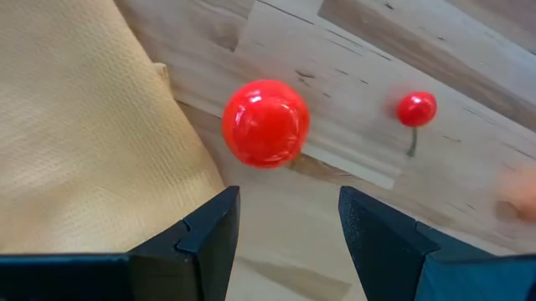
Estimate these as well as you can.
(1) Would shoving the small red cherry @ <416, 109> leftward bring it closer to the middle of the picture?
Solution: yes
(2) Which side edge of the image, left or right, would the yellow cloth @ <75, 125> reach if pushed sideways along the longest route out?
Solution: right
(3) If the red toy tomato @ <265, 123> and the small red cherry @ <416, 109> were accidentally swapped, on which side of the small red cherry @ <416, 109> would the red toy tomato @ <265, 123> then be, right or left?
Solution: right
